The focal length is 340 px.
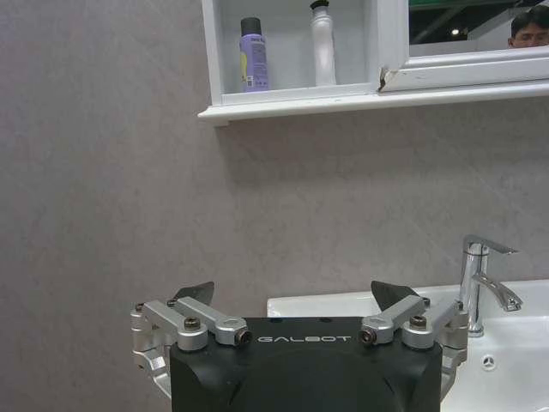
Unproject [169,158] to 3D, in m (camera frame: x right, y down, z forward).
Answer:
(-0.214, -0.104, 0.683)

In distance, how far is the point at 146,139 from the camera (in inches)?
26.70

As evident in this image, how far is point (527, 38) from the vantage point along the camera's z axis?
0.573 metres

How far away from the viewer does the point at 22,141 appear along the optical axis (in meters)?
0.684

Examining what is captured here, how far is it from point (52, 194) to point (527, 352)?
96.7 cm

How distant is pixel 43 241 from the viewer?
71.9cm

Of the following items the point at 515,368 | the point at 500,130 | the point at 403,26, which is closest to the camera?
the point at 403,26

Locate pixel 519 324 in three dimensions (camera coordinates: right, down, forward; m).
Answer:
(0.486, 0.227, 0.664)

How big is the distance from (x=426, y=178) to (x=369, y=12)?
0.326 meters

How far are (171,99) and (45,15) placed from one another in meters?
0.281

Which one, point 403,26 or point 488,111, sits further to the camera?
point 488,111

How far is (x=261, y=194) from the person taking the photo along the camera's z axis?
688 millimetres

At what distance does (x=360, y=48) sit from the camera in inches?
25.07

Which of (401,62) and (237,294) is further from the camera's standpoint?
(237,294)

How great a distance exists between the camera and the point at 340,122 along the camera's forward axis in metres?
0.660

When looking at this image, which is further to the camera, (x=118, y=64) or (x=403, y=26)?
(x=118, y=64)

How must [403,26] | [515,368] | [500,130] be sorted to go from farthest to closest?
[500,130] → [515,368] → [403,26]

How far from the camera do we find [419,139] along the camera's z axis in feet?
2.173

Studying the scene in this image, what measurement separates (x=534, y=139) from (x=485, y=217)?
177 millimetres

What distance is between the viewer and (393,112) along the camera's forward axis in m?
0.655

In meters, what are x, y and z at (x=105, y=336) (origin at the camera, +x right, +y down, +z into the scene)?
(-0.380, 0.286, 0.754)

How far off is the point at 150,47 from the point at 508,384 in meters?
0.908

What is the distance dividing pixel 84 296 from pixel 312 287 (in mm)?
500
